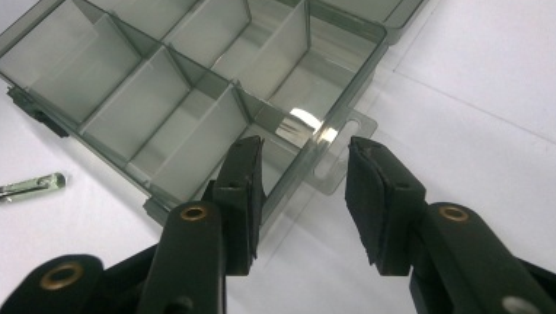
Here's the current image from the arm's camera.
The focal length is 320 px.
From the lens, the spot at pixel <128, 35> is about 7.6 inches away.
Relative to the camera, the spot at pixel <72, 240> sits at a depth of 7.1 inches.
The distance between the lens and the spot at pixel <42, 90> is 6.9 inches.
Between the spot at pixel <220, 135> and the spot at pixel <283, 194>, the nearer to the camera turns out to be the spot at pixel <283, 194>.
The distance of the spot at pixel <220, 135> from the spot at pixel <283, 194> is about 2.1 inches.
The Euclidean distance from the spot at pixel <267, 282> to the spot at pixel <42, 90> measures 6.3 inches.
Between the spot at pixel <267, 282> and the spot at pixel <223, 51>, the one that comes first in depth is the spot at pixel <267, 282>.
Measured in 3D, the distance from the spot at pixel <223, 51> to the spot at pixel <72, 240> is 5.8 inches.
